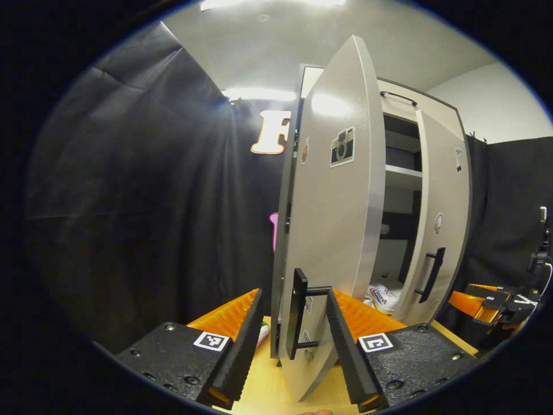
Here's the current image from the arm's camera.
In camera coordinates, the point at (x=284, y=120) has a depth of 35.1 inches.
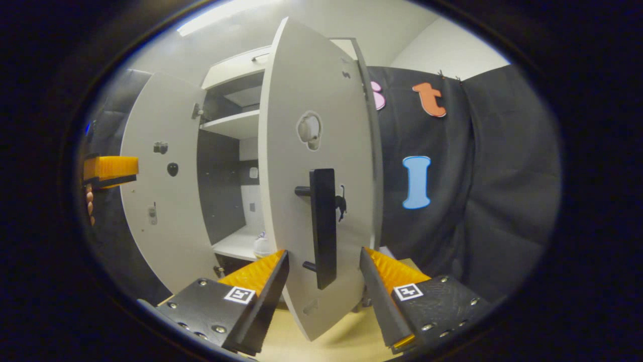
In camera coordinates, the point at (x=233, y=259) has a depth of 18.7 inches.
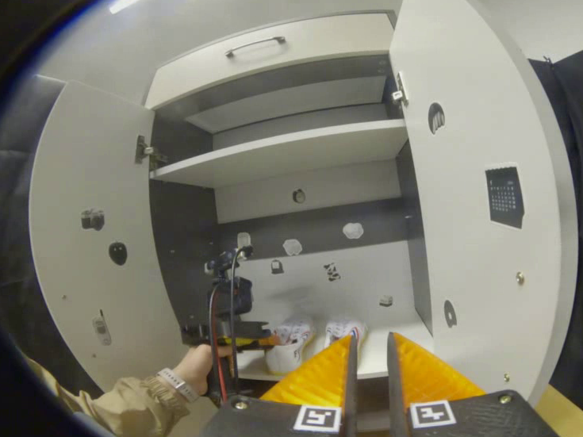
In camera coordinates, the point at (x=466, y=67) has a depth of 4.8 inches.
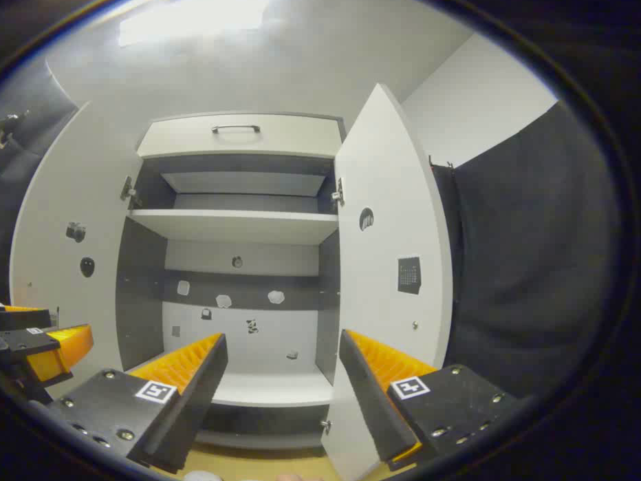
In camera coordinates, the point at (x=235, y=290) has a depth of 26.3 inches.
